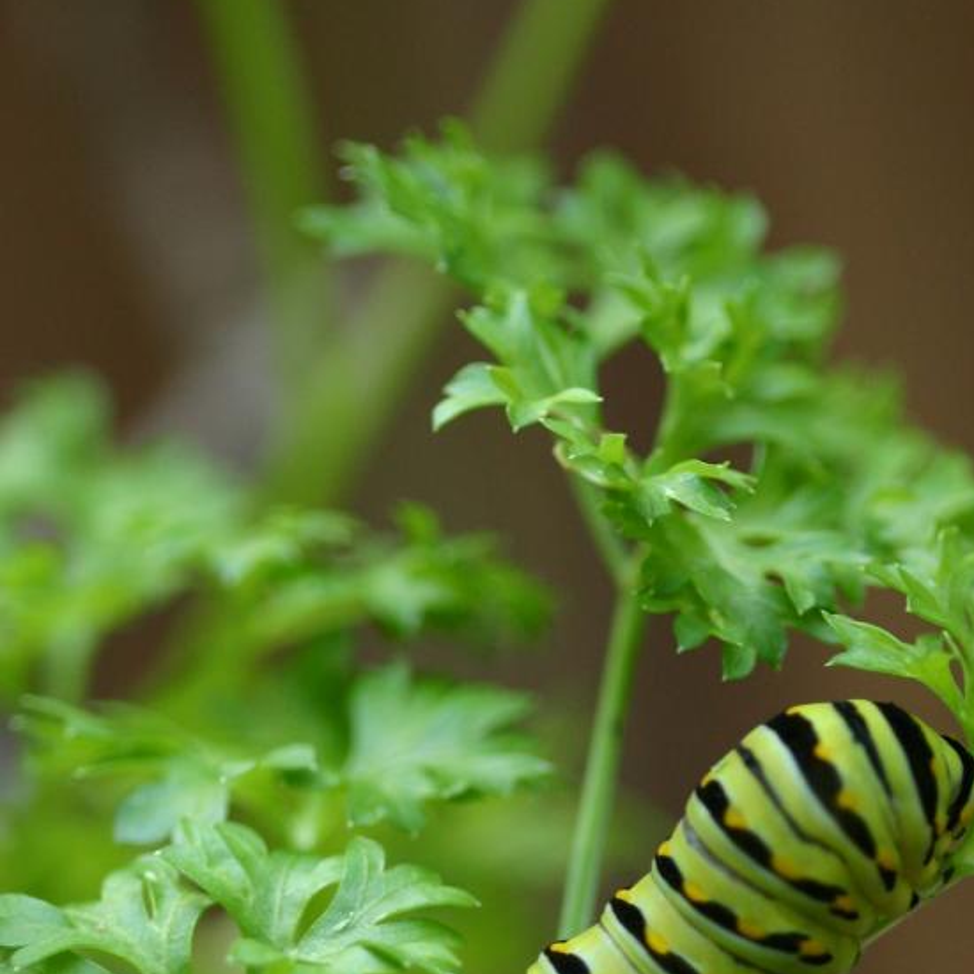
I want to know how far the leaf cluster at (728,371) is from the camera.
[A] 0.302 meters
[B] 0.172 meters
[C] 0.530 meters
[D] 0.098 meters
B
